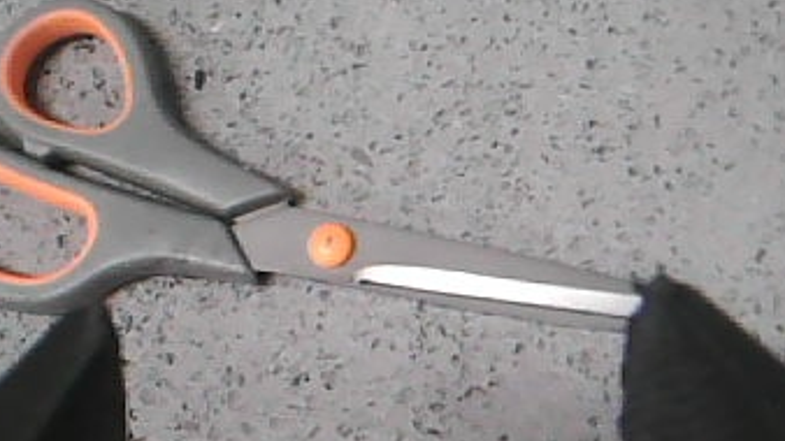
Q: How far must I push the gripper forward so the fingertips line up with the scissors, in inches? Roughly is fine. Digits only.
A: 5
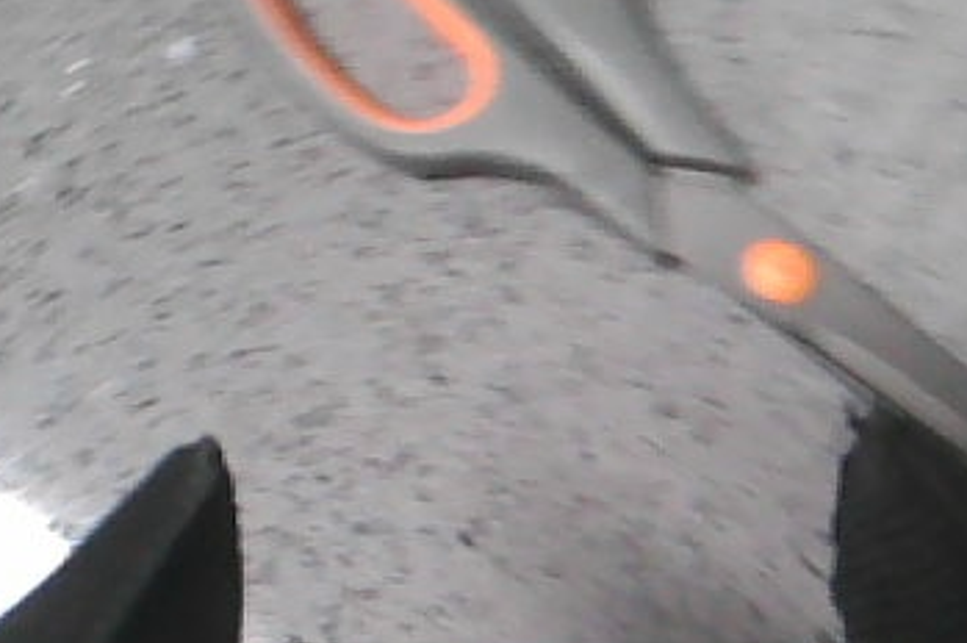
Q: How far must I push the gripper forward so the fingertips line up with the scissors, in inches? Roughly is fine. Digits only.
A: 5
